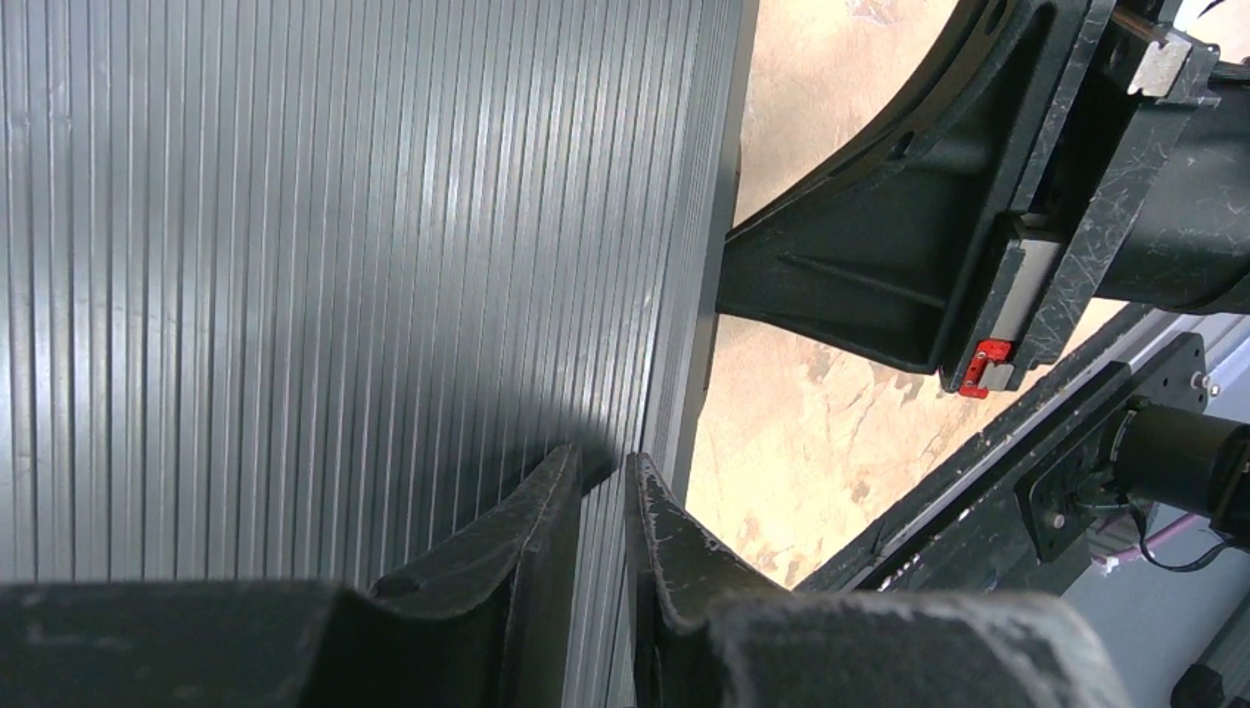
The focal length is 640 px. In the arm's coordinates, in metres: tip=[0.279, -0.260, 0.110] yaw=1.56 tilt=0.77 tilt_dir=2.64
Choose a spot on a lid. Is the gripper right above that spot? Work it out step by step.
Lid: at (325, 266)
Spot straight below the gripper: (591, 453)
Gap right in the image ≈ -0.055 m
Gap up in the image ≈ 0.045 m
Image right, in the arm's axes = (cos(yaw), sin(yaw)) = (cos(1.56), sin(1.56)) = (0.011, 1.000)
Image up, in the arm's axes = (-sin(yaw), cos(yaw)) = (-1.000, 0.011)
Move = gap right × image right + gap up × image up = -0.055 × (0.011, 1.000) + 0.045 × (-1.000, 0.011) = (-0.046, -0.055) m
New position = tip + move = (0.279, -0.260) + (-0.046, -0.055) = (0.233, -0.315) m
Length of the move = √((-0.046)² + (-0.055)²) = 0.072 m
Lined up (within 0.02 m)? 0.072 ≥ 0.02, so no
